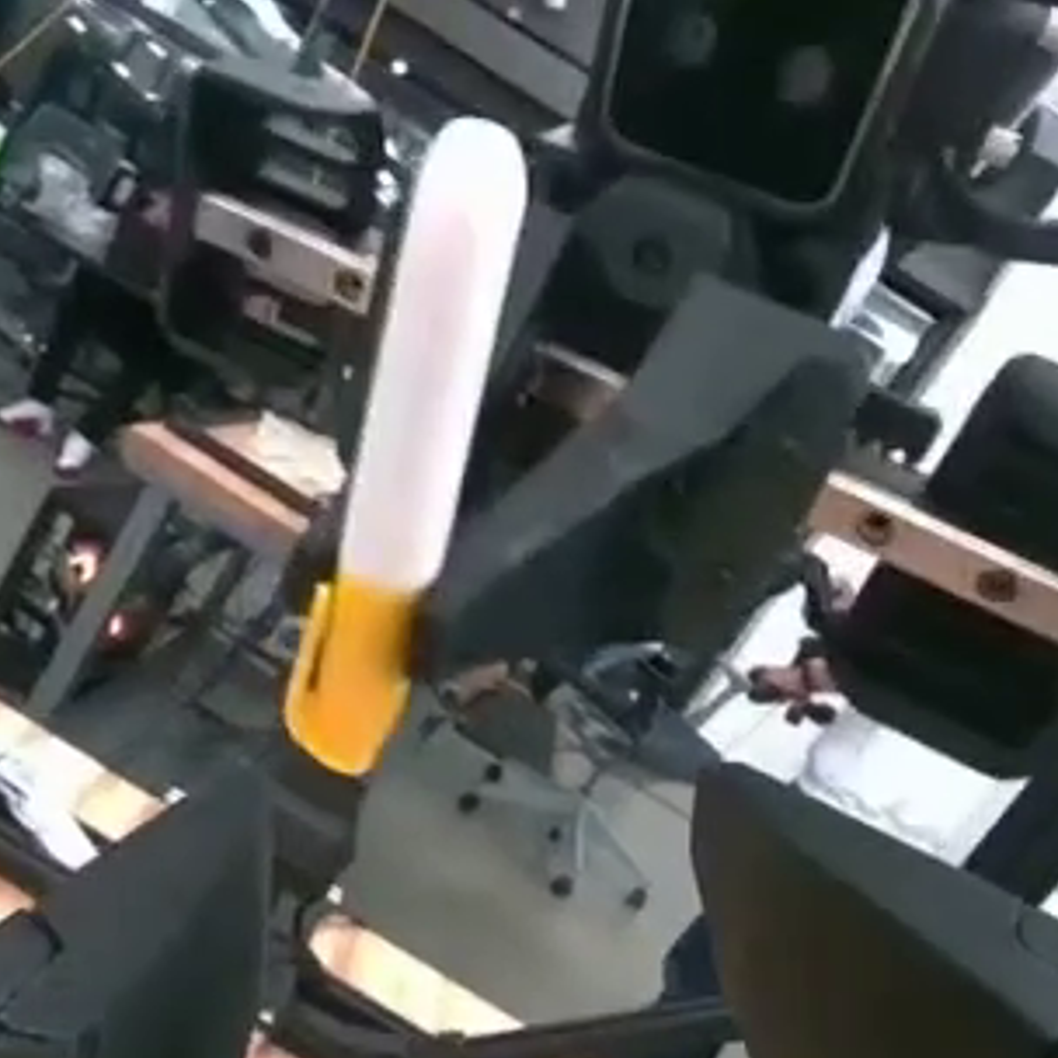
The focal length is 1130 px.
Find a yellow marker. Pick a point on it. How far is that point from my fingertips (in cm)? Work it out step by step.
Where the fingertips would meet: at (494, 824), depth ≈ 11.0 cm
Yellow marker: at (471, 186), depth ≈ 10.2 cm
Ahead = object depth - fingertip depth = 10.2 - 11.0 = -0.8 cm
Right of the fingertips ≈ -0.3 cm
Down from the fingertips ≈ -5.9 cm
Distance = sqrt(ahead^2 + right^2 + down^2) = sqrt((-0.8)^2 + (-0.3)^2 + (-5.9)^2) = 6.0 cm
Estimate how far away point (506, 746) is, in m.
3.964
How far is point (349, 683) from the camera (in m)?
0.144
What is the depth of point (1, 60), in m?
4.199
